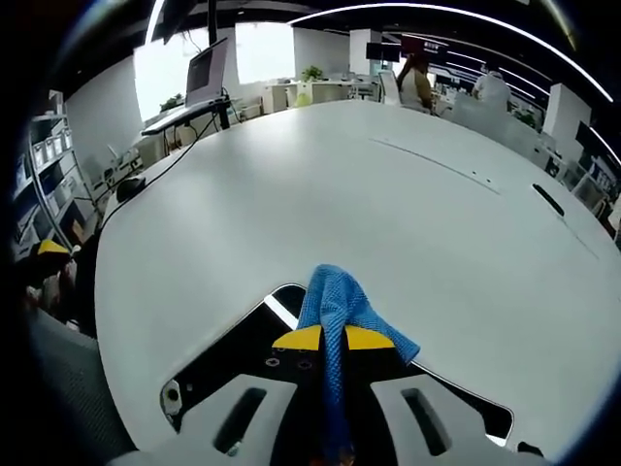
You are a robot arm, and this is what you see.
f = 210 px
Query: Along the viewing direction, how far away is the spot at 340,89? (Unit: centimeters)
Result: 335.4 cm
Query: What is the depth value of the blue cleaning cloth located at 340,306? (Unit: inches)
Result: 4.4 in
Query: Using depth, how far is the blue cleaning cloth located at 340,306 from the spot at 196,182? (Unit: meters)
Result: 0.323 m
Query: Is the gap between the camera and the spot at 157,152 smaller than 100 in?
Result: yes
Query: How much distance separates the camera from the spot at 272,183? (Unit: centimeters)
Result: 27.3 cm
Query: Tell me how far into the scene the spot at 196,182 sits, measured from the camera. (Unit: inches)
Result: 11.8 in
